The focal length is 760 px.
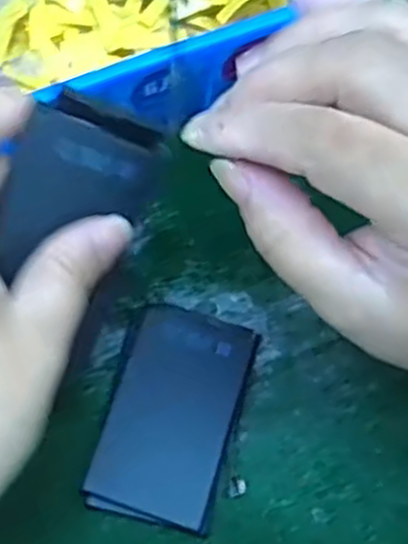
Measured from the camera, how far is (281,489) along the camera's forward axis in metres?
0.295

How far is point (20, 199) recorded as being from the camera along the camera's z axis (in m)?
0.220

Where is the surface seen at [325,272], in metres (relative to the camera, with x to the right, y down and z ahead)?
(0.032, 0.000, 0.208)

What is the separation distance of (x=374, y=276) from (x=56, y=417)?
15.0 centimetres

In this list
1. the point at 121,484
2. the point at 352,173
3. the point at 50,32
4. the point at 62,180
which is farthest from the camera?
the point at 50,32

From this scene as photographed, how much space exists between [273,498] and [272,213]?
5.21 inches

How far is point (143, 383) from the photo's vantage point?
299 millimetres

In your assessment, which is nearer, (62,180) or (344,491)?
(62,180)

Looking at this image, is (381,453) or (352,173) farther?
(381,453)

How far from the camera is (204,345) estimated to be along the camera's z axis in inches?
12.03

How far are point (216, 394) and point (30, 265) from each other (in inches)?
4.39

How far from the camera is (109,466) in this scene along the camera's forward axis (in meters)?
0.287

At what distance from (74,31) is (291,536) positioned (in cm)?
23.1

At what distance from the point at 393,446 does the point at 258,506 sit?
0.059 metres

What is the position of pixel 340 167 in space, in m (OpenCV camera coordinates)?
(0.033, -0.025, 0.185)

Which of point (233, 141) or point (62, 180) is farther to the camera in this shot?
point (62, 180)

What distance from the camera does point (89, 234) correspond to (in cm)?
22.6

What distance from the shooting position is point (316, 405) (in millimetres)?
311

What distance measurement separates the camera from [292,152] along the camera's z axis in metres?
0.189

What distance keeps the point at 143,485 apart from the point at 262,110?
0.155m

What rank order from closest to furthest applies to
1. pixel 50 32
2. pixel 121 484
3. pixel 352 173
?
1. pixel 352 173
2. pixel 121 484
3. pixel 50 32

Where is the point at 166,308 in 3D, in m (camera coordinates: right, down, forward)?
(-0.016, 0.015, 0.314)

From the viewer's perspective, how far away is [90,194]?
0.233m
